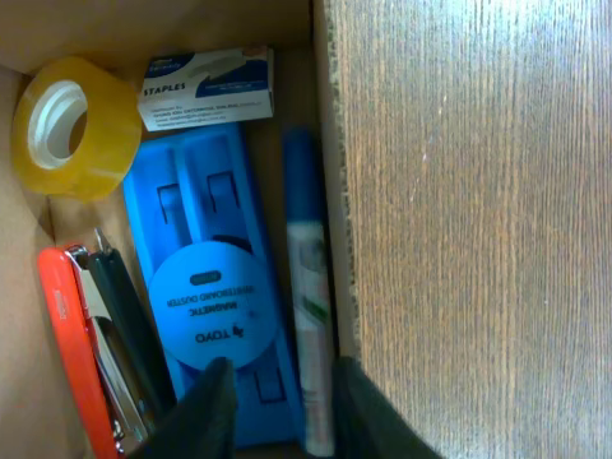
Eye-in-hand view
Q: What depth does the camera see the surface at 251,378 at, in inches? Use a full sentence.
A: Looking through the camera, the surface at 251,378 is about 6.9 inches away.
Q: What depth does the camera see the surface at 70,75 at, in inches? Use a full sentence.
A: Looking through the camera, the surface at 70,75 is about 6.3 inches away.
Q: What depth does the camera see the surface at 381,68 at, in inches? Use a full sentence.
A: Looking through the camera, the surface at 381,68 is about 7.1 inches away.
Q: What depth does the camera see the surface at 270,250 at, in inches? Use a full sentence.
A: Looking through the camera, the surface at 270,250 is about 6.8 inches away.
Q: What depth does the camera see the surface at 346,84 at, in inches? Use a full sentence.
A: Looking through the camera, the surface at 346,84 is about 7.2 inches away.
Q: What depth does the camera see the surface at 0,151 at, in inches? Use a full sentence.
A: Looking through the camera, the surface at 0,151 is about 6.4 inches away.
